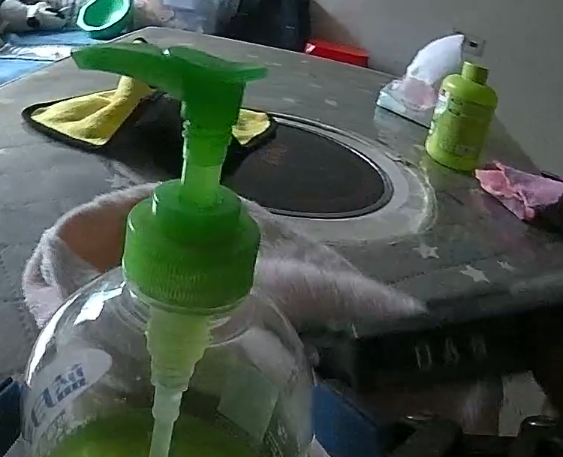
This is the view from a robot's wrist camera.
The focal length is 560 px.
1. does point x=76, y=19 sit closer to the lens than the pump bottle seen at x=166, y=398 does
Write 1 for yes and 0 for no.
0
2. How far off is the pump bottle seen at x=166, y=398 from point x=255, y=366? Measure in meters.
0.020 m
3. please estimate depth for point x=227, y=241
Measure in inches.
4.2 in
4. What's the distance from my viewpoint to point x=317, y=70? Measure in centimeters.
91.4 cm
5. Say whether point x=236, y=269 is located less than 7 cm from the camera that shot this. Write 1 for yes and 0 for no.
0
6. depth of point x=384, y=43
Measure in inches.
94.0 in
